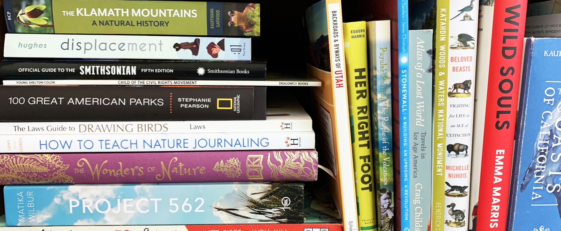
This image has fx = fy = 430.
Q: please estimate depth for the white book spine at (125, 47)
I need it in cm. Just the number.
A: 37.4
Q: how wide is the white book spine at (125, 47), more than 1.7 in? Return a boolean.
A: False
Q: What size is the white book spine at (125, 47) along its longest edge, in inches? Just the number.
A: 8.5
